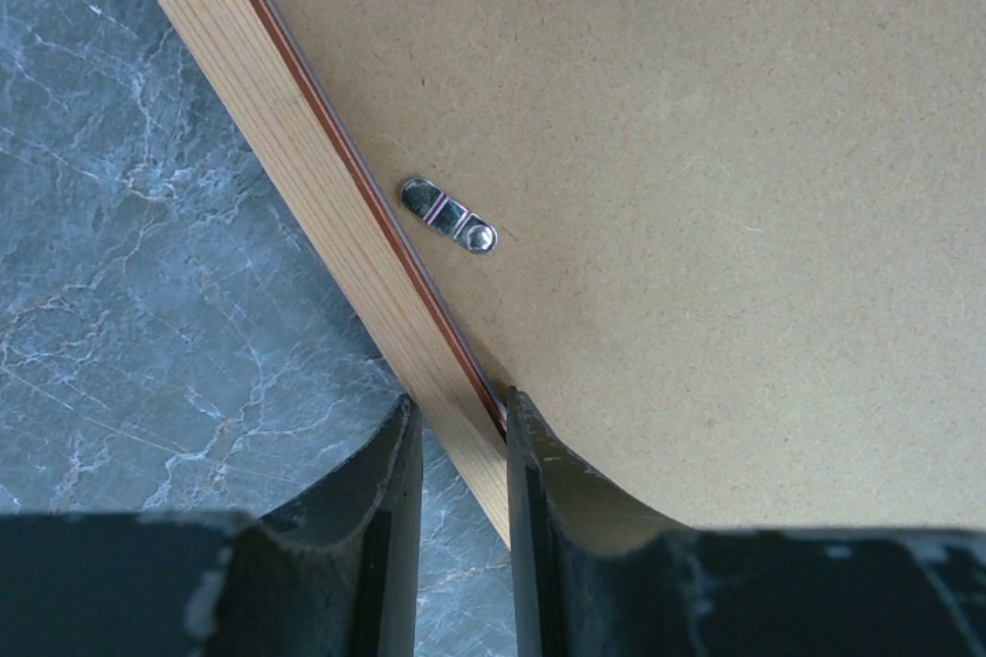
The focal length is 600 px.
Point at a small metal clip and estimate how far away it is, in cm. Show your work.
Location: (427, 201)
Edges: (405, 185), (492, 249)
Apparent span = √((492 − 405)² + (249 − 185)²) = 108 px
Physical span ≈ 2.5 cm
Depth = focal length × physical span / apparent span = 600 × 2.5 / 108 = 13.9 cm
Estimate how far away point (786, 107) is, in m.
0.129
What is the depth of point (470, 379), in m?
0.144
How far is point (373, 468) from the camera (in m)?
0.098
